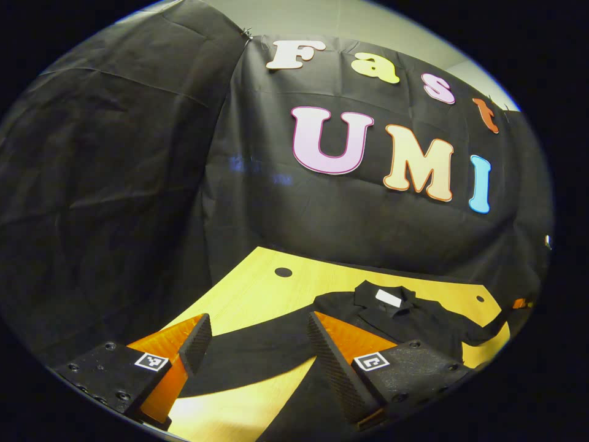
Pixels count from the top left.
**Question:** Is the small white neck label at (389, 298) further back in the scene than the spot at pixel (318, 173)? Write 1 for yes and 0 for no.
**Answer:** 0

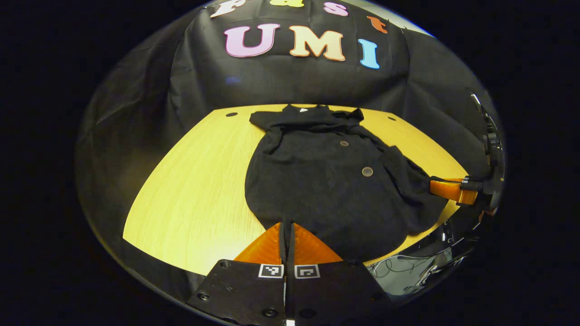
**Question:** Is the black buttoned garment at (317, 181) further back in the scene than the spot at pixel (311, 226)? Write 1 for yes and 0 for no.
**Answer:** 1

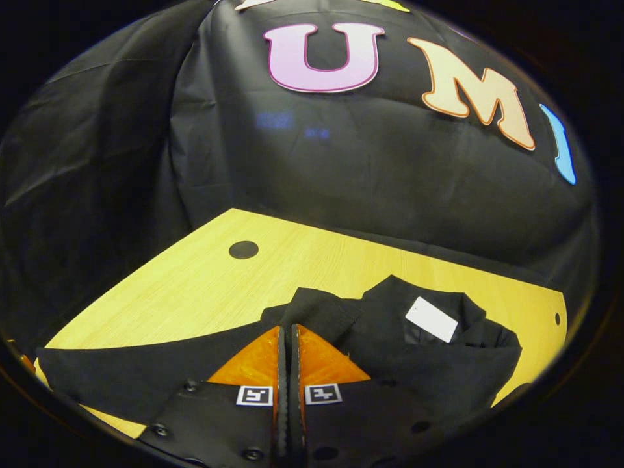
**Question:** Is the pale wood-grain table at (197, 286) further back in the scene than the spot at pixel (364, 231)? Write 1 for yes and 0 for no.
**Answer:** 0

